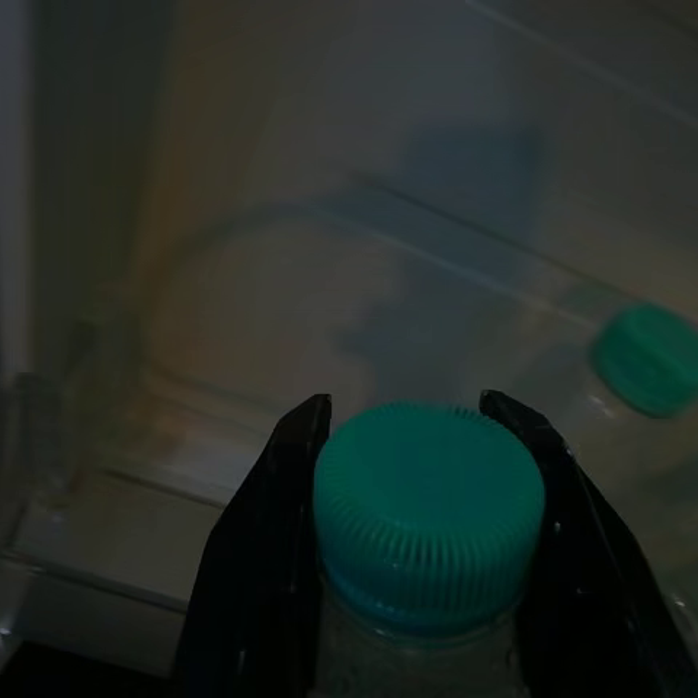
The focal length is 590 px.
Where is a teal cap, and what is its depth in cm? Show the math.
Location: (428, 493)
Edges: (409, 633), (441, 406)
Size in the image = √((441 − 409)² + (633 − 406)²) = 229 px
True size ≈ 2.8 cm
Depth = focal length × true size ÷ size in the image = 590 × 2.8 ÷ 229 = 7.2 cm
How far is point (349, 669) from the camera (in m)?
0.071
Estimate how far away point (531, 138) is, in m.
0.228
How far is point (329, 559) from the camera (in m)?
0.068
